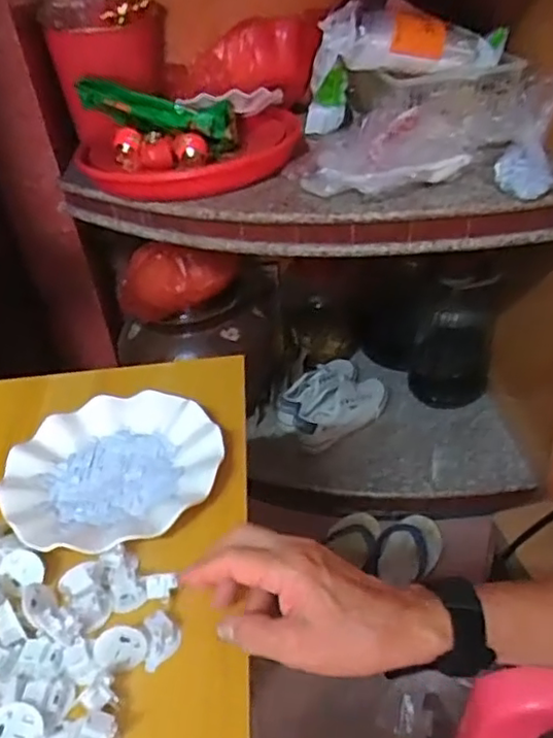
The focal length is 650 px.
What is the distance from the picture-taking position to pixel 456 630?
35.7 cm

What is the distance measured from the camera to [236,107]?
1059mm

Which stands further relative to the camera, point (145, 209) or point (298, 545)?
point (145, 209)

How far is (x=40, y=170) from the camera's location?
3.862 ft

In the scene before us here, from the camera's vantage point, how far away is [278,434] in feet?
4.351

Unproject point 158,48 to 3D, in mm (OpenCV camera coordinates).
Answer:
(-207, -554, 1182)

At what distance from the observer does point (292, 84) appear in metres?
1.222

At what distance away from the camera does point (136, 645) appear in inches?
15.92

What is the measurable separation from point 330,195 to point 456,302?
0.574 metres

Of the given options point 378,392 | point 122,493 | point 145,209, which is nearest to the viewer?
point 122,493

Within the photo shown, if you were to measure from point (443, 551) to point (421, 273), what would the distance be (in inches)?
22.76

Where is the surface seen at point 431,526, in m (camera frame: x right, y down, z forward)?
(0.281, 0.286, 1.153)

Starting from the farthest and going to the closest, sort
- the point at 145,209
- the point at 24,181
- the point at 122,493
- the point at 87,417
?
1. the point at 24,181
2. the point at 145,209
3. the point at 87,417
4. the point at 122,493

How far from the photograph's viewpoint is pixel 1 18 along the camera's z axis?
113.2 cm

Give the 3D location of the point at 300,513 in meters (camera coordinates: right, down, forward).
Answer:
(0.047, 0.291, 1.271)

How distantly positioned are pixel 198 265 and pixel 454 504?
2.058 feet

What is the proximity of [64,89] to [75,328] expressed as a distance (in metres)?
0.439

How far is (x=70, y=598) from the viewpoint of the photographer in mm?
434

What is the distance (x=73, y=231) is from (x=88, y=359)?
271 millimetres

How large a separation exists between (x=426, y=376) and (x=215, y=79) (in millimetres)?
680

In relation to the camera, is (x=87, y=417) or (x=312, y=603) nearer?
(x=312, y=603)

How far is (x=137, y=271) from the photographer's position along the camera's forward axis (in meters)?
1.149

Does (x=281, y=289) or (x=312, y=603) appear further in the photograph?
(x=281, y=289)
